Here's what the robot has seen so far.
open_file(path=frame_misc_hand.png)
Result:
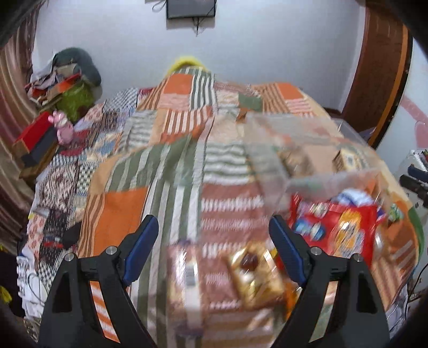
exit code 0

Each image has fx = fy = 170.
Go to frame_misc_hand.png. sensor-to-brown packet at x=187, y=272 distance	0.157 m
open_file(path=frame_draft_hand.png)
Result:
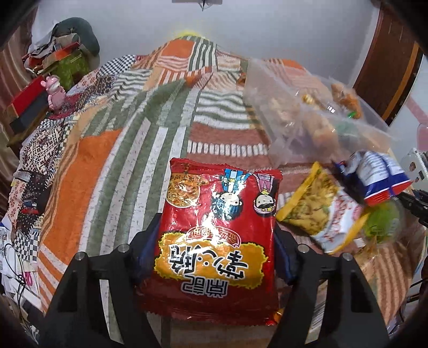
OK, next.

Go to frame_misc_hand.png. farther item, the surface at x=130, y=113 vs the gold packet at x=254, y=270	The surface at x=130, y=113
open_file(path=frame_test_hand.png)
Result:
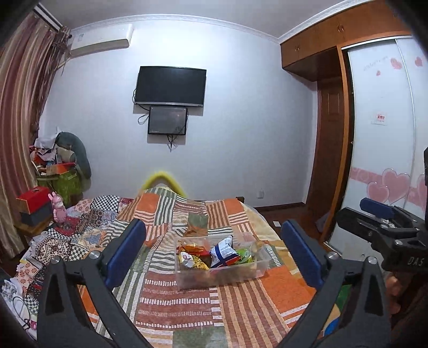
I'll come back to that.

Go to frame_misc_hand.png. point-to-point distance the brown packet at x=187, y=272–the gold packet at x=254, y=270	0.074 m
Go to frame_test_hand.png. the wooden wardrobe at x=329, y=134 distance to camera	1.844 m
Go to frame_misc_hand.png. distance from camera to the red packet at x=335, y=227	0.135 m
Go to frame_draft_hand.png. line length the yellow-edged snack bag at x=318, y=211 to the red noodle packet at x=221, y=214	0.086 m
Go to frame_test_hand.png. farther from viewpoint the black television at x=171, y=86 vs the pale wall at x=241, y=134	The pale wall
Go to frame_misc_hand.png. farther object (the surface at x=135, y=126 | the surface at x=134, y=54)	The surface at x=134, y=54
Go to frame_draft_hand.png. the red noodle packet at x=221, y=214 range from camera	0.091 m
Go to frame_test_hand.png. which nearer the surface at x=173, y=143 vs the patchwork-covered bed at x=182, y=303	The patchwork-covered bed at x=182, y=303
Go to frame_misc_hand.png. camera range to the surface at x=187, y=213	0.229 m
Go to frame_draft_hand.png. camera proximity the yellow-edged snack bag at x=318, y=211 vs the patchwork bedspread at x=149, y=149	The yellow-edged snack bag
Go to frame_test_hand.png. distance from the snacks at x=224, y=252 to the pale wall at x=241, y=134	1.668 m
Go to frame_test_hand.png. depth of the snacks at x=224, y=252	0.369 m
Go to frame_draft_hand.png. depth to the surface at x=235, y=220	0.089 m
